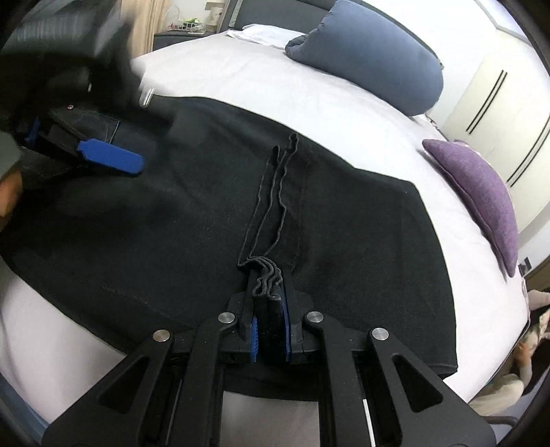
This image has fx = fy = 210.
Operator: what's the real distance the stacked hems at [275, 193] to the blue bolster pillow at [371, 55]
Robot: about 33.8 inches
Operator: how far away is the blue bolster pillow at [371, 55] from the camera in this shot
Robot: about 23.1 inches
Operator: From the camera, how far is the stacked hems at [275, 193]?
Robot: about 7.2 inches
